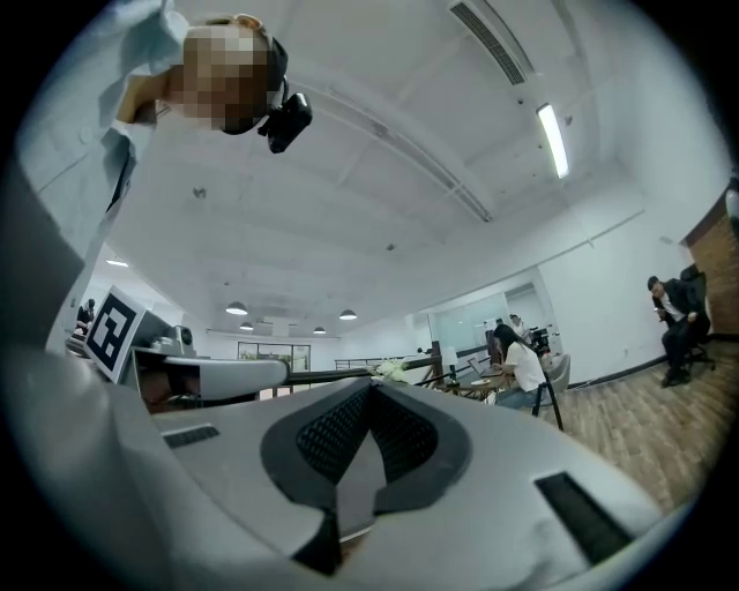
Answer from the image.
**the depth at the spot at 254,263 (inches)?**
161.9

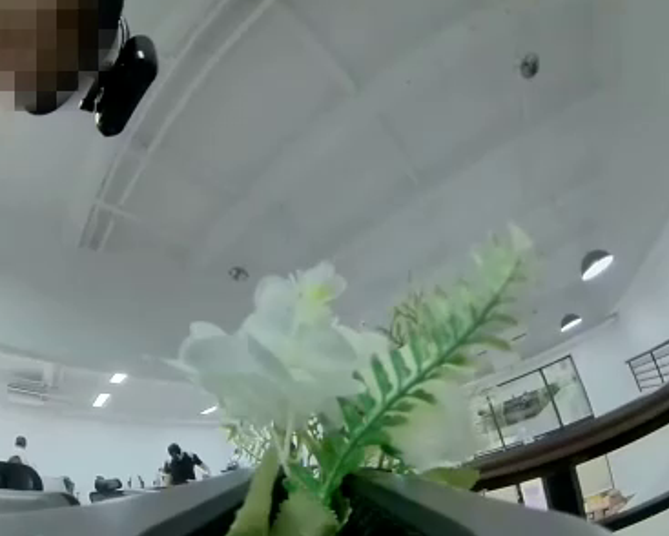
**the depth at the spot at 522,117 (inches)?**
106.6

